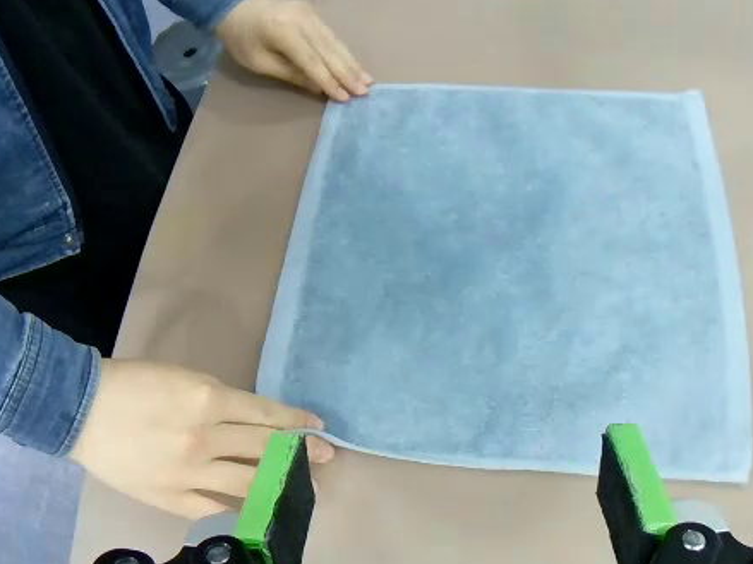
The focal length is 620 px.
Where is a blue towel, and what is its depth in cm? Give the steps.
Position in the image: (510, 275)
Edges: (280, 275), (739, 288)
Apparent size = sqrt((739 - 280)^2 + (288 - 275)^2) = 459 px
True size: about 35.3 cm
Distance from the camera = focal length * true size / apparent size = 620 * 35.3 / 459 = 47.7 cm
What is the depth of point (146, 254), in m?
0.497
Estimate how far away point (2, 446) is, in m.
1.343
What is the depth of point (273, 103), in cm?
56.4
